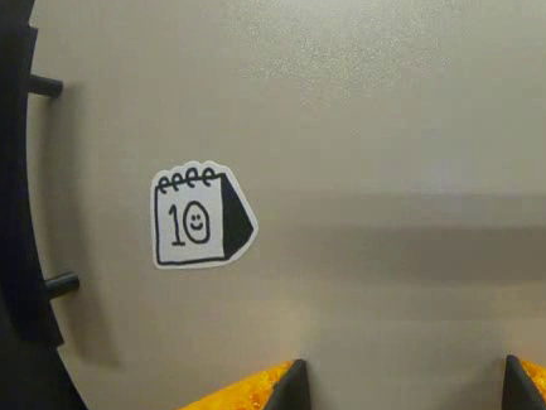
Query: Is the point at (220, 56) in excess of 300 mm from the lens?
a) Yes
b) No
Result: b
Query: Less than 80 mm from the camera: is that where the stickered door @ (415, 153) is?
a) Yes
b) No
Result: b
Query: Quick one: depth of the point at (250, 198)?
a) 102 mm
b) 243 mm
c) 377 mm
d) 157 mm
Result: d
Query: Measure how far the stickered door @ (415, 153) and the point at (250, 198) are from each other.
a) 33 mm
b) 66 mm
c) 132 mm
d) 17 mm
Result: b
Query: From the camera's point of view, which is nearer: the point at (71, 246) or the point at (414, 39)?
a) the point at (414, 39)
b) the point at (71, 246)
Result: a
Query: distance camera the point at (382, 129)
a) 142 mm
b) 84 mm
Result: a
